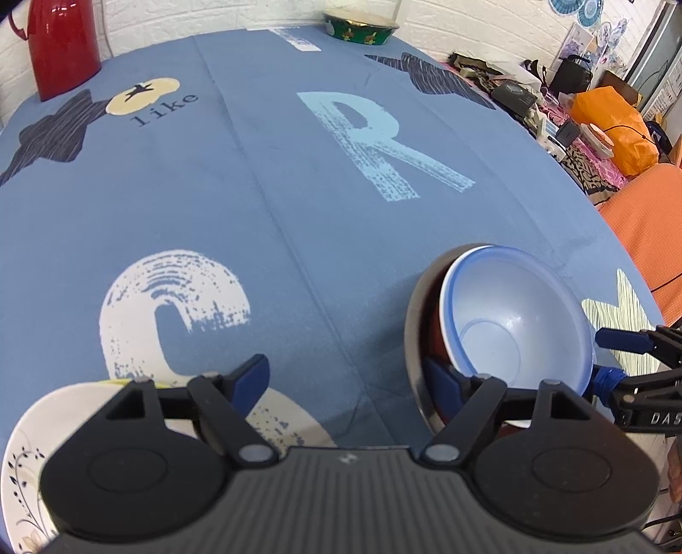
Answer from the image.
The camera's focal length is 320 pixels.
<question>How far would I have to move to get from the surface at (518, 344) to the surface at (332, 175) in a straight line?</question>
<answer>~194 mm</answer>
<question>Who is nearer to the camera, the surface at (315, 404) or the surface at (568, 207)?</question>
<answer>the surface at (315, 404)</answer>
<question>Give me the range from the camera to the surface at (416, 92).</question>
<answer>~397 mm</answer>
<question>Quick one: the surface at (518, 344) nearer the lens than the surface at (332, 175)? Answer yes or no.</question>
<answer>yes</answer>
